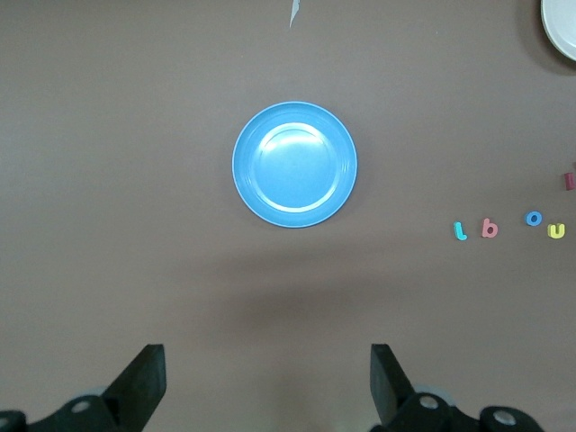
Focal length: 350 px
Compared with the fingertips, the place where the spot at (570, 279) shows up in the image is higher.
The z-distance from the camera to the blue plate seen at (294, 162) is 22.3 inches.
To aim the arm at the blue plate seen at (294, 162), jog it 0.6 inches to the right and 4.7 inches up.
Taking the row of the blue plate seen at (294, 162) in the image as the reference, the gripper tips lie below it.
